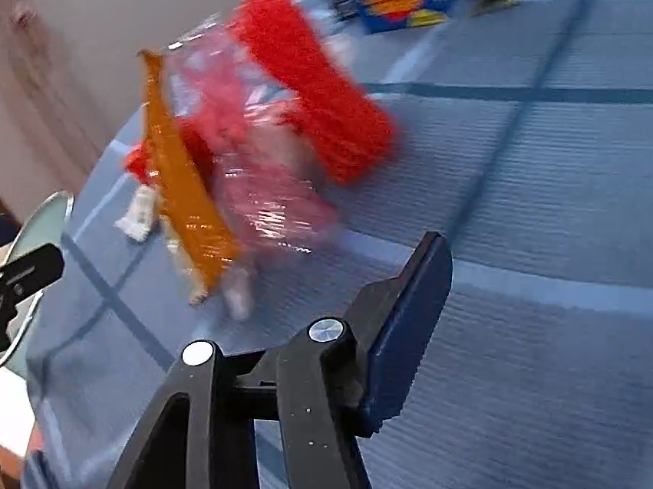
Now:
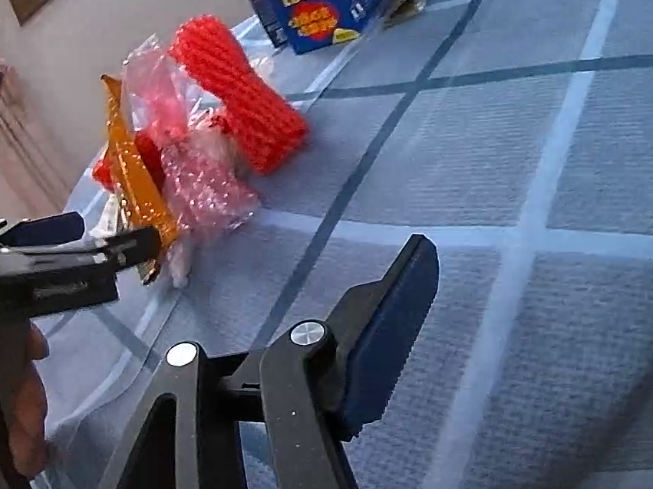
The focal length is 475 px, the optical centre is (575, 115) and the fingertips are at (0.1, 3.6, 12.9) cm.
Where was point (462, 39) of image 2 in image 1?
[577, 43]
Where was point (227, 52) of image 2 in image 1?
[300, 37]
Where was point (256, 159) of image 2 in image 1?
[336, 169]
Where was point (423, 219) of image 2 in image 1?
[569, 272]
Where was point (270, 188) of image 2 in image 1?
[355, 205]
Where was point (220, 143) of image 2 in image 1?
[290, 146]
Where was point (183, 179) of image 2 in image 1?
[243, 189]
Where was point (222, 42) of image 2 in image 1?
[293, 25]
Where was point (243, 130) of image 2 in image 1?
[320, 132]
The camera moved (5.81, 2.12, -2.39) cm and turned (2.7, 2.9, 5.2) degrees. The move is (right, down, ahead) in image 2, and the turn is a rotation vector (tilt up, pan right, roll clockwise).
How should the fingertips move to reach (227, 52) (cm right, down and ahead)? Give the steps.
In image 1: (300, 37)
Lens distortion: too large to triangulate
Depth by eye ≈ 22.7 cm
Right of the camera ≈ -20.9 cm
Down from the camera ≈ -3.8 cm
Offset = (right, down, depth) − fingertips = (-20.9, -3.8, 22.7) − (0.1, 3.6, 12.9) = (-21.0, -7.4, 9.8) cm
Is that point where the fingertips would close? no
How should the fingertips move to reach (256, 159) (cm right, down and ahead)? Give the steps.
In image 1: (336, 169)
Lens distortion: large, but it has little effect on this depth
With the camera's turn undone = (336, 169) rotated by (-2.7, -2.9, -5.2) degrees = (310, 217)
Parallax in y = 217 − 159 = 58 px
Pixels from centre = 217 − 115 = 102 px
Depth = (focal length × move down − pixels from centre × move ahead) ÷ parallax = (475 × 2.12 − 102 × (-2.39)) ÷ 58 = (1007 − (-243.78)) ÷ 58 = 1250.78 ÷ 58 = 21.6 cm
Right of the camera ≈ -17.4 cm
Down from the camera ≈ 2.4 cm
Offset = (right, down, depth) − fingertips = (-17.4, 2.4, 21.6) − (0.1, 3.6, 12.9) = (-17.5, -1.2, 8.7) cm
Is that point where the fingertips would close? no
